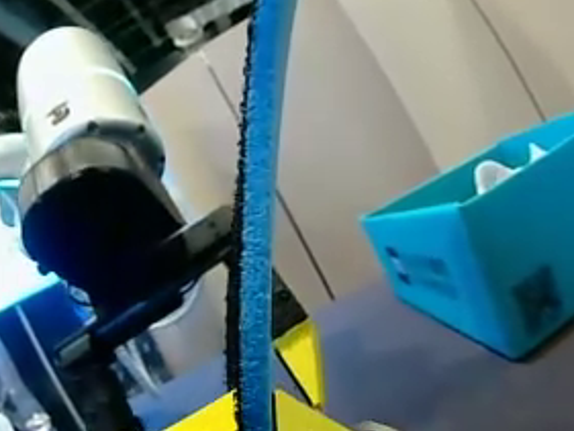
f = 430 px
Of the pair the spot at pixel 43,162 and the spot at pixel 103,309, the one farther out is the spot at pixel 103,309.
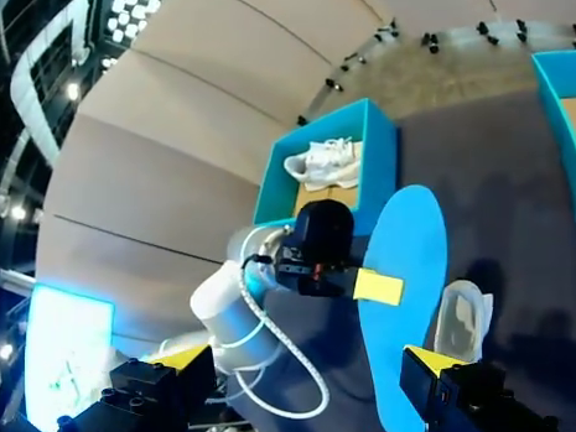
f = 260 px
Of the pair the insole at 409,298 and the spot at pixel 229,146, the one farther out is the spot at pixel 229,146.
